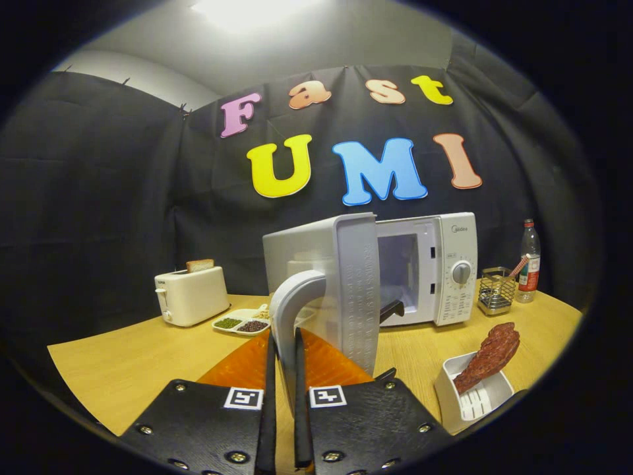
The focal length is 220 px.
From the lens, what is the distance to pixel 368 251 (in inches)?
4.95

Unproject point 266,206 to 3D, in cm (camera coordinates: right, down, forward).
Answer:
(-20.7, -14.8, 87.1)

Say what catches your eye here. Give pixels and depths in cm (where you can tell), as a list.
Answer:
- desk (134,357): 25.6 cm
- white tray (475,396)
- bottle (531,267)
- wire basket (495,289)
- toaster (190,293): 47.9 cm
- microwave (424,270): 35.0 cm

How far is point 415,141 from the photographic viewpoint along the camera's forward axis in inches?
29.42

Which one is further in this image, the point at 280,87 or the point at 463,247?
the point at 280,87

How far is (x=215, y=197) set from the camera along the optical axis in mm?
927

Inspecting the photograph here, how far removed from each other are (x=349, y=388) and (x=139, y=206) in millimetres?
1085

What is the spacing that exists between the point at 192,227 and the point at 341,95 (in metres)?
1.055

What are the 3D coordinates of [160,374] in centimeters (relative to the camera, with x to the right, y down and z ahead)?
(-25.9, 27.3, 22.3)

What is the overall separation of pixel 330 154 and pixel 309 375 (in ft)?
2.877

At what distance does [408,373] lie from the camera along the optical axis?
22.5 cm

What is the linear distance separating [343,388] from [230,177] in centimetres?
102.7

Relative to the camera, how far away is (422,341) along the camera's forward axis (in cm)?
30.4

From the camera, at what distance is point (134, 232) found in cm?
70.5

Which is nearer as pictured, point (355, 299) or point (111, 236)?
point (355, 299)

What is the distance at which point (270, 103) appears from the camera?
913 millimetres

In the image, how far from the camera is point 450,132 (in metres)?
0.708

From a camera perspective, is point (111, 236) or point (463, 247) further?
point (111, 236)
